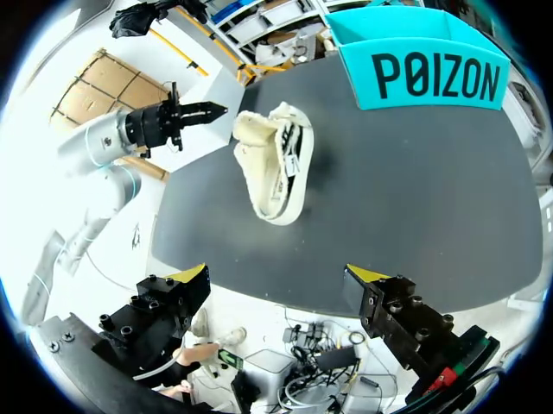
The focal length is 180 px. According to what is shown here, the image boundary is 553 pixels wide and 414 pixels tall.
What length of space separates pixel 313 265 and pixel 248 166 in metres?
0.199

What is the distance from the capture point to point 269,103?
482 mm

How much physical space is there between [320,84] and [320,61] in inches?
5.60

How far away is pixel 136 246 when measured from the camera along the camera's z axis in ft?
3.542

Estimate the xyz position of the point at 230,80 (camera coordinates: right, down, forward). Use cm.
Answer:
(-17.0, -44.6, 52.9)

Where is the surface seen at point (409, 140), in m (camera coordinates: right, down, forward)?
(0.232, -0.114, 0.244)

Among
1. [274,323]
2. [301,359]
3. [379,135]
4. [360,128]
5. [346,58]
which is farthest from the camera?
[274,323]

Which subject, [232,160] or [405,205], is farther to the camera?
[232,160]

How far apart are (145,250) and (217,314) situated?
74.6cm

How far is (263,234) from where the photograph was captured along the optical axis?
1.126ft

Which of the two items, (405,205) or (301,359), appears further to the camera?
(301,359)

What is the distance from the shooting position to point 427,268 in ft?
0.590

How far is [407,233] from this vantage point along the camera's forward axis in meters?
0.213

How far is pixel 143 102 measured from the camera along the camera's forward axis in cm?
103.6

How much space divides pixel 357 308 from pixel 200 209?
18.88 inches

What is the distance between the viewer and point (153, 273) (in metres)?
0.893

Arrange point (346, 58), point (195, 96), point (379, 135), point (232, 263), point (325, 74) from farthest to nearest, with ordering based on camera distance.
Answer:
point (195, 96), point (325, 74), point (232, 263), point (379, 135), point (346, 58)

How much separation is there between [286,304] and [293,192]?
19.0 centimetres

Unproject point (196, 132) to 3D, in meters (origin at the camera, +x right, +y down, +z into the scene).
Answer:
(-0.230, -0.206, 0.453)

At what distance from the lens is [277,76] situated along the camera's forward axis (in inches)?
20.62

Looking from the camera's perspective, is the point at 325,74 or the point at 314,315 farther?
the point at 314,315

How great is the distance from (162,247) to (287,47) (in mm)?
2442

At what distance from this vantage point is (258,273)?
32.0 cm
